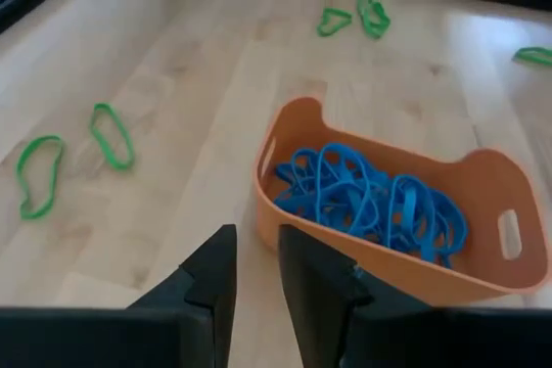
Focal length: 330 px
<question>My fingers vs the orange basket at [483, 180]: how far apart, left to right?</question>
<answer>Right: 157 mm</answer>
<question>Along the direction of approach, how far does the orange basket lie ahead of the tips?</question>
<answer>107 mm</answer>
